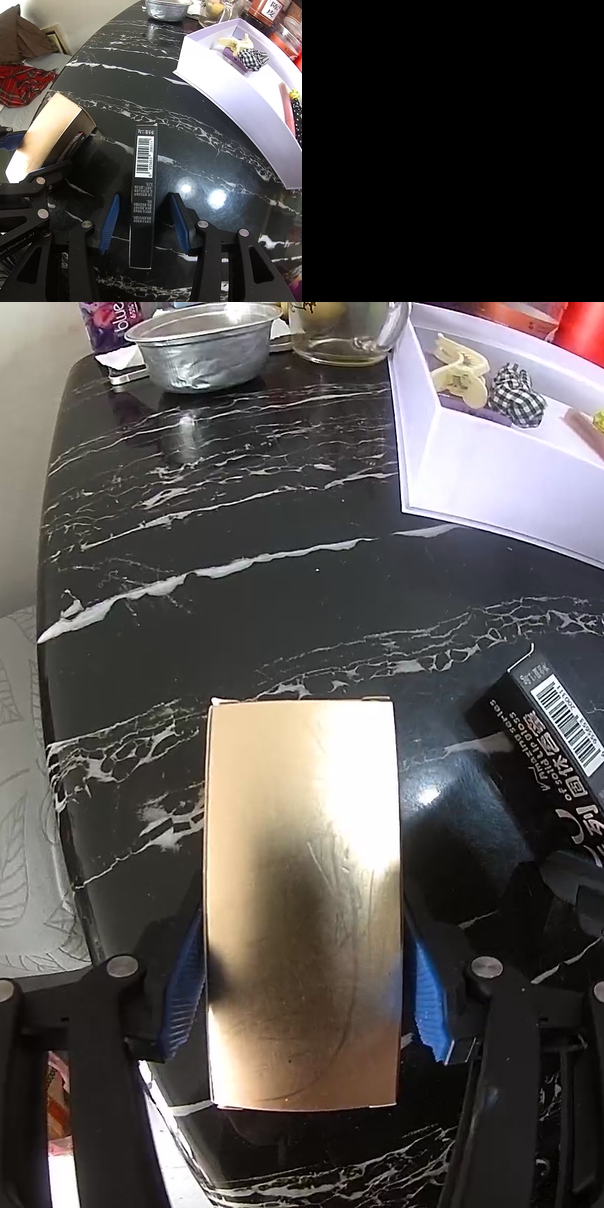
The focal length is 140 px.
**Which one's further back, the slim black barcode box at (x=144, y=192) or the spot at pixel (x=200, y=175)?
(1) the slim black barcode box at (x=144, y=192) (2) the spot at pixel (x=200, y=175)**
2

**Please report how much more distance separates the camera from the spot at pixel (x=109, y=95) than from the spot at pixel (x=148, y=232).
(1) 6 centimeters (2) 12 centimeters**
1

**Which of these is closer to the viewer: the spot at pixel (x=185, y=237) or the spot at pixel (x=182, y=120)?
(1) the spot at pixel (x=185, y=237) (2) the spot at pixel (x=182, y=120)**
1

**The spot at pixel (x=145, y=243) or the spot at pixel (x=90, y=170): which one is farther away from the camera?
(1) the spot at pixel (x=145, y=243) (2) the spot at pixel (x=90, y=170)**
2

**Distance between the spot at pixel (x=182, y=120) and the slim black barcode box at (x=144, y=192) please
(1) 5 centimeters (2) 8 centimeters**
2

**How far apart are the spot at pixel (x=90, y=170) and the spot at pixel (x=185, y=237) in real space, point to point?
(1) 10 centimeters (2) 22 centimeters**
1

